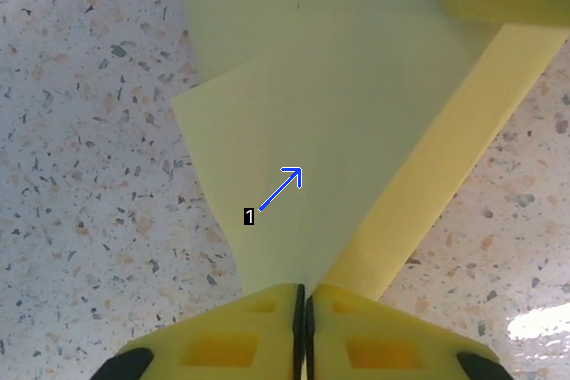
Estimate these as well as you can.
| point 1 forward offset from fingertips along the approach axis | 2.8 cm |
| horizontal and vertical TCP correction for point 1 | Left 0.2 cm, then up 1.8 cm |
